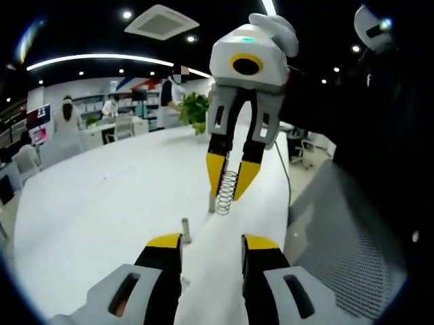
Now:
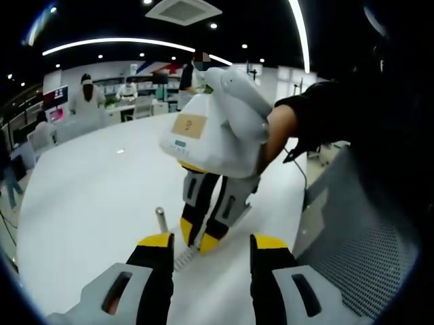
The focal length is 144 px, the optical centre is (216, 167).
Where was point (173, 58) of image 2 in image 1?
[152, 73]
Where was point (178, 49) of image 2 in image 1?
[157, 64]
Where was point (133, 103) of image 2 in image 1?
[114, 122]
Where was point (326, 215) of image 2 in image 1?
[311, 233]
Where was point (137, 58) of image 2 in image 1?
[117, 74]
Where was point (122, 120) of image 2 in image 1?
[104, 141]
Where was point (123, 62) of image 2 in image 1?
[103, 79]
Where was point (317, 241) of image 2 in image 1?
[303, 259]
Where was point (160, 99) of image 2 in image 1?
[140, 116]
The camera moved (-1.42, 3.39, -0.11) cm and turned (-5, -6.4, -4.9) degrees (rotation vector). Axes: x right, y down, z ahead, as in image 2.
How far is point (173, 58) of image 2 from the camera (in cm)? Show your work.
In image 1: (152, 73)
Lens distortion: too large to triangulate
Estimated depth ≈ 406.9 cm
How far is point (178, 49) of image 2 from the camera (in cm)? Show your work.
In image 1: (157, 64)
Lens distortion: too large to triangulate
Estimated depth ≈ 368.7 cm
